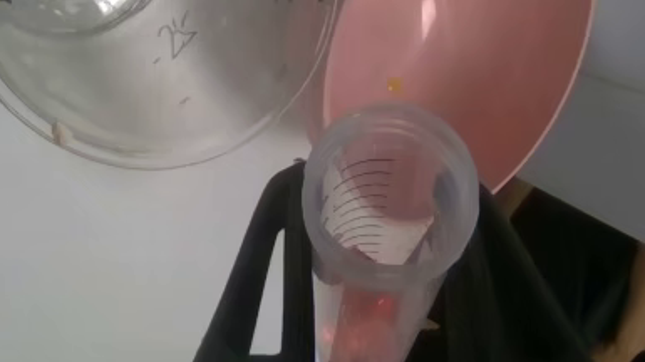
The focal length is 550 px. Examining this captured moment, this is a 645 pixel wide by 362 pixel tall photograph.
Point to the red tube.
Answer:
[381, 255]

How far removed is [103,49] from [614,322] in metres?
0.898

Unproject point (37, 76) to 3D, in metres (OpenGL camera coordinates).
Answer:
(-0.103, 0.038, -0.200)

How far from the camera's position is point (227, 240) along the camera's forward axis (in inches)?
11.18

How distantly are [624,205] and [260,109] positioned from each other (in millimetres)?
502

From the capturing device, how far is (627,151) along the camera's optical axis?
48.0 centimetres

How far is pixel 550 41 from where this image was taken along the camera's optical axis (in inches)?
10.49

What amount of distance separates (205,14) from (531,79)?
0.162 meters

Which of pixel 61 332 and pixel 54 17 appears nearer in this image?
pixel 54 17

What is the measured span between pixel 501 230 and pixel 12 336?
8.93 inches

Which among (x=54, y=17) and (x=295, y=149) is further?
(x=295, y=149)

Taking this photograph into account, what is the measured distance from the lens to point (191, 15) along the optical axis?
0.732 feet

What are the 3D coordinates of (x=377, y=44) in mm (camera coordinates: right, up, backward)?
(27, 67, -271)

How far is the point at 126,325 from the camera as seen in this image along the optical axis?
27.0 cm

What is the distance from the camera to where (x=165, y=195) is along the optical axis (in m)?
0.251

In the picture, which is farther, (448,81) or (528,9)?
(448,81)

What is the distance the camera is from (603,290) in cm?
84.9

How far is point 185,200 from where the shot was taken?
0.847 ft
